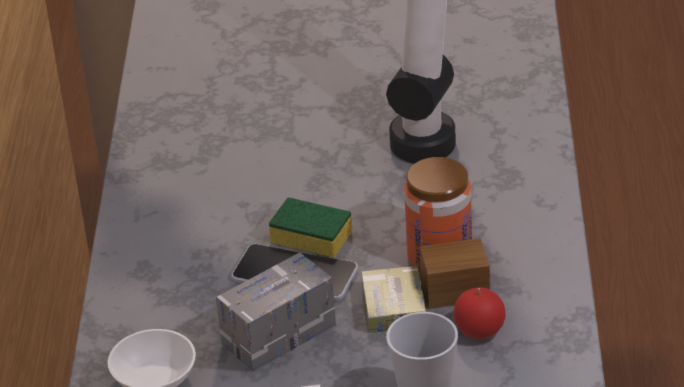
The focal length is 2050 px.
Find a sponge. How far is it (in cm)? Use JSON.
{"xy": [310, 226], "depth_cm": 262.7}
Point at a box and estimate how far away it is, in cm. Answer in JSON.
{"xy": [391, 295], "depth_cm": 252.3}
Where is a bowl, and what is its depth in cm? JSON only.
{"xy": [152, 359], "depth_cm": 248.6}
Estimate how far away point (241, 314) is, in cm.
243.2
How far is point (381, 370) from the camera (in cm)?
245.5
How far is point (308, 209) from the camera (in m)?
2.656
